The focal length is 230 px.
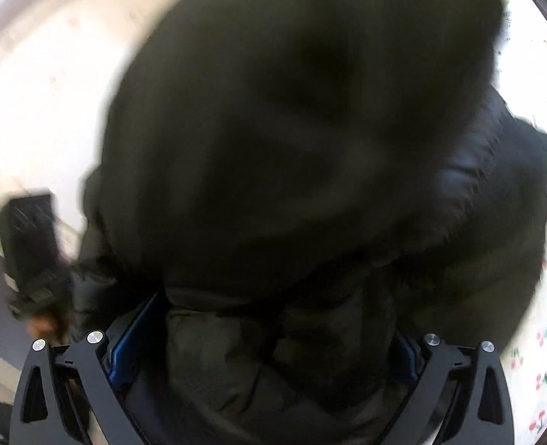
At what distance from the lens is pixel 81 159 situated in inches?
24.04

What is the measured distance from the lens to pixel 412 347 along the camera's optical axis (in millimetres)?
67

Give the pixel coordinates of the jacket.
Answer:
(301, 146)

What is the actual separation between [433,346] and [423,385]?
20 millimetres

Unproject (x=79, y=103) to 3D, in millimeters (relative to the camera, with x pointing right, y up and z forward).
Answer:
(-733, 457, 571)

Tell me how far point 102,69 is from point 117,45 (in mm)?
146

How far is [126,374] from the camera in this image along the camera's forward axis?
0.058 m

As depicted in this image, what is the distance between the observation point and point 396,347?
0.074m

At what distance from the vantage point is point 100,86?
0.610m

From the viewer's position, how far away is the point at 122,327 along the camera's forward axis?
7.2cm

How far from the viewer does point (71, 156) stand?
0.584 meters

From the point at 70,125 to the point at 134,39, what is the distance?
477 mm

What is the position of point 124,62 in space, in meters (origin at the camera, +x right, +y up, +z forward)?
(-0.608, 0.668, 0.647)

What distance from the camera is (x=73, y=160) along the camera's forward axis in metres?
0.591
